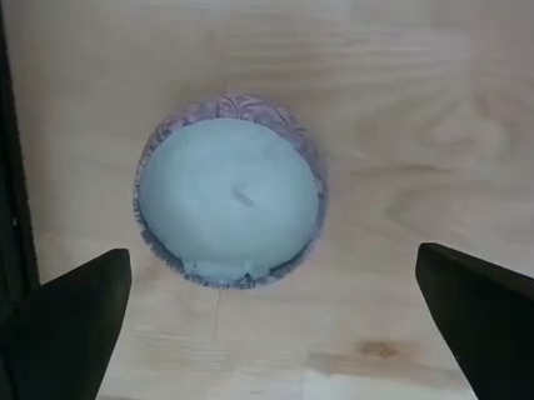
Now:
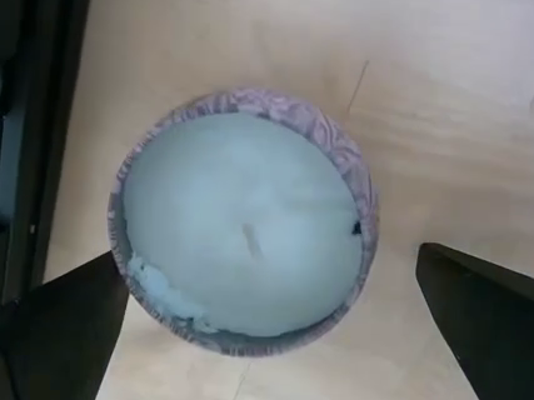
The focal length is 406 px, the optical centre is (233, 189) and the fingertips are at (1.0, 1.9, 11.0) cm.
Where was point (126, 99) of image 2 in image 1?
[59, 95]
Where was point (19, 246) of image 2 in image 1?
[8, 238]
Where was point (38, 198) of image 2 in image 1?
[11, 195]
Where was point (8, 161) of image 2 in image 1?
out of view
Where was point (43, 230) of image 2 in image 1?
[23, 221]
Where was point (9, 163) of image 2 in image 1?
out of view
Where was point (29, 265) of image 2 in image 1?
[21, 250]
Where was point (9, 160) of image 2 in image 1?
out of view
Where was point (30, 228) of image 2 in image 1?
[13, 221]
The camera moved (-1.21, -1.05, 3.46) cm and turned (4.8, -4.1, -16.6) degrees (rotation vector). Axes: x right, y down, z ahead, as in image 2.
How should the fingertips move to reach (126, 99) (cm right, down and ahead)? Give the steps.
Same point in image 1: (59, 95)
Lens distortion: small
Corrected for the turn = (59, 95) rotated by (-4.8, 4.1, 16.6) degrees = (123, 92)
Shift in y = 92 − 99 = -7 px, too small to triangulate
Depth ≈ 13.8 cm
Right of the camera = (x − centre x) × depth / focal length = (126 − 233) × 13.8 / 406 = -3.6 cm
Down from the camera = (y − centre y) × depth / focal length = (99 − 189) × 13.8 / 406 = -3.1 cm
Offset = (right, down, depth) − fingertips = (-3.6, -3.1, 13.8) − (1.0, 1.9, 11.0) = (-4.6, -5.0, 2.8) cm
Between the fingers? no
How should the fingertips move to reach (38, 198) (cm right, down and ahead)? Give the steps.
Same point in image 1: (11, 195)
Lens distortion: small
Corrected for the turn = (11, 195) rotated by (-4.8, 4.1, 16.6) degrees = (50, 170)
Shift in y = 170 − 198 = -28 px
Pixels from centre = 170 − 189 = -19 px
Depth = (focal length × move down − pixels from centre × move ahead) / shift = (406 × (-1.05) − (-19) × 3.46) / (-28) = (-426.3 − (-65.74)) / (-28) = -360.56 / (-28) = 12.9 cm
Right of the camera = (x − centre x) × depth / focal length = (38 − 233) × 12.9 / 406 = -6.2 cm
Down from the camera = (y − centre y) × depth / focal length = (198 − 189) × 12.9 / 406 = 0.3 cm
Offset = (right, down, depth) − fingertips = (-6.2, 0.3, 12.9) − (1.0, 1.9, 11.0) = (-7.2, -1.6, 1.9) cm
Between the fingers? no
